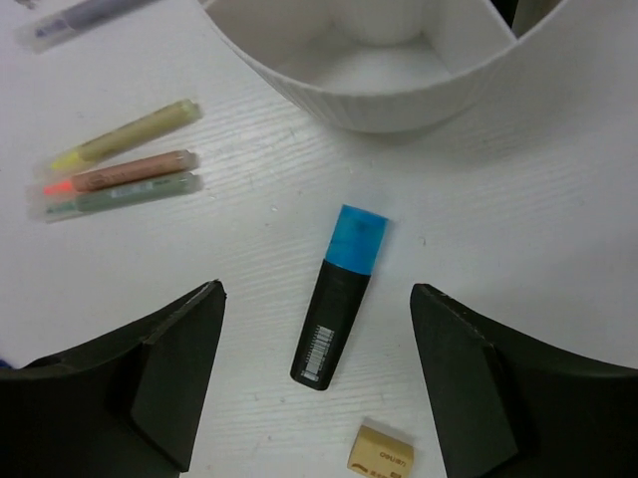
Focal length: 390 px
Is the gripper lined up with the blue cap at (355, 243) to within 20 millimeters? Yes or no? Answer: no
How should I move, left or right, to get my gripper in line with the beige eraser at (377, 455)? Answer: From what I can see, right.
sideways offset the blue pen at (63, 25) vs gripper Answer: 164 millimeters to the left, approximately.
